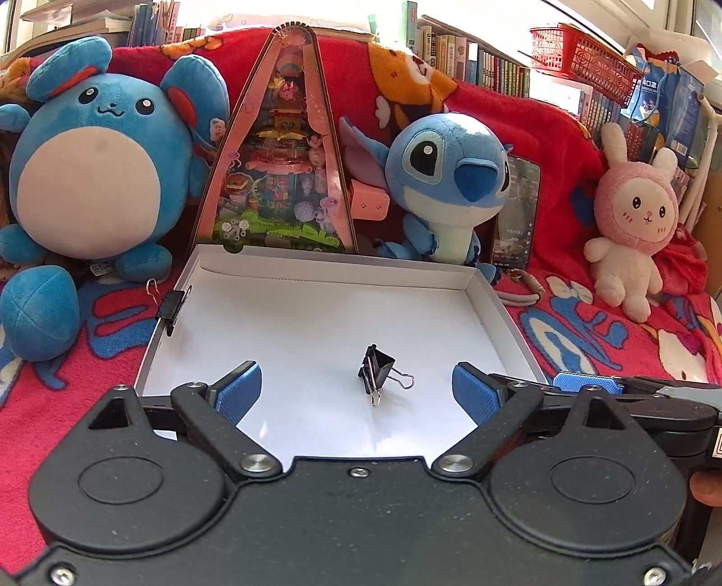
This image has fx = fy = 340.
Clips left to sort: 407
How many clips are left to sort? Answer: There are 407 clips left to sort.
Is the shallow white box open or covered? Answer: The white box is open at the top.
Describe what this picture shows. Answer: A gripper with blue pads reaches toward a shallow white box holding a black binder clip, with plush toys and a pink triangular toy sitting behind it on a red patterned blanket.
I want to know how far the point at <518, 244> is from the pink rabbit plush @ <632, 217>. A rough figure will do. Tell me briefly. Answer: Roughly 8 inches in a straight line.
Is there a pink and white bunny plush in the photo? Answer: Yes, a pink and white bunny plush is sitting on the right side.
